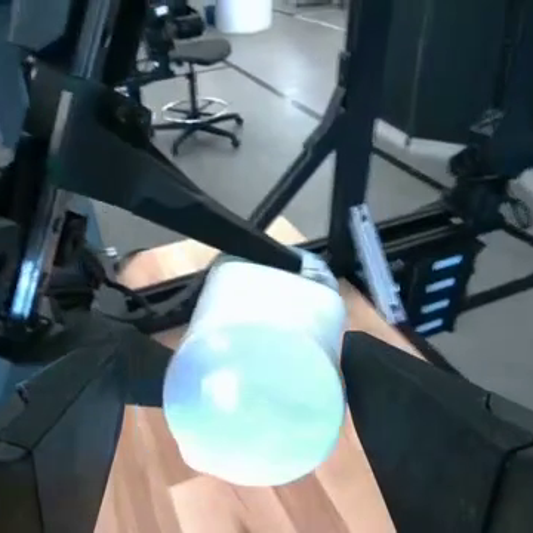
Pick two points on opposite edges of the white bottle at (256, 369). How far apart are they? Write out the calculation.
Actual size ≈ 4.2 cm
Edges: (168, 369), (338, 369)
Size in pixels = 338 - 168 = 170 px
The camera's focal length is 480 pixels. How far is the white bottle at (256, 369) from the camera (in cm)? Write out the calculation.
Depth = focal length * actual size / size in pixels = 480 * 4.2 / 170 = 11.9 cm
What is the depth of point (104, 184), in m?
0.151
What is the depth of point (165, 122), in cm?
319.2
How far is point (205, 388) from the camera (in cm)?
11.7
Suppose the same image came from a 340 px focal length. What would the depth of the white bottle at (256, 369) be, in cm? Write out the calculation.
Depth = focal length * actual size / size in pixels = 340 * 4.2 / 170 = 8.4 cm
